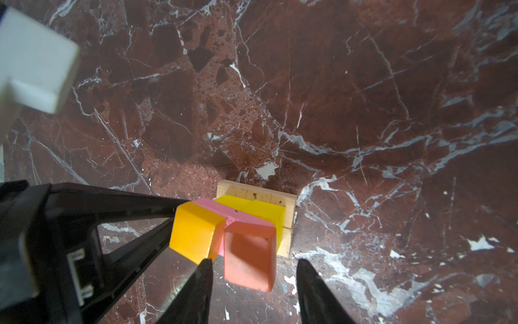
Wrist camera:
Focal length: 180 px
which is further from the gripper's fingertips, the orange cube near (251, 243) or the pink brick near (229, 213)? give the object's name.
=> pink brick
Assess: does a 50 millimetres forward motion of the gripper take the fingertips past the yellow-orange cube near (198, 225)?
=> Yes.
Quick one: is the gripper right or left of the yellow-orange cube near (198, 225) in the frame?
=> right
